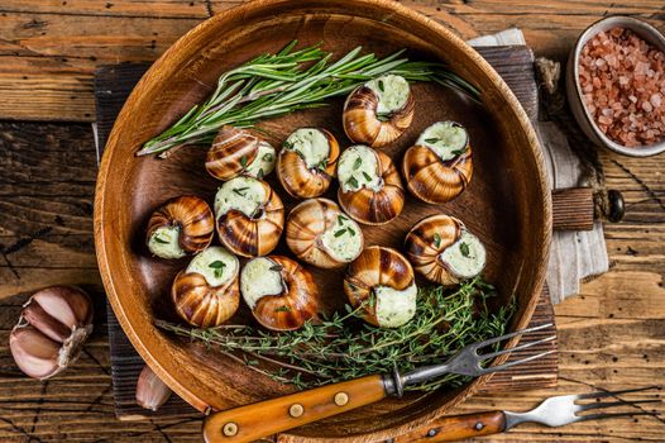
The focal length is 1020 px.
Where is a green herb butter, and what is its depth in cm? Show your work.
Location: (215, 265)
Endpoints: (190, 263), (238, 267)
Apparent size = √((238 − 190)² + (267 − 263)²) = 48 px
True size ≈ 2.4 cm
Depth = focal length × true size ÷ apparent size = 1020 × 2.4 ÷ 48 = 51.0 cm
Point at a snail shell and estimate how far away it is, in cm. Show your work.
Location: (438, 168)
Endpoints: (414, 194), (467, 134)
Apparent size = √((467 − 414)² + (194 − 134)²) = 80 px
True size ≈ 4.1 cm
Depth = focal length × true size ÷ apparent size = 1020 × 4.1 ÷ 80 = 52.3 cm
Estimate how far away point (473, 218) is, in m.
0.543
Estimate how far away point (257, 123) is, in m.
0.534
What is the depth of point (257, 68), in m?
0.521
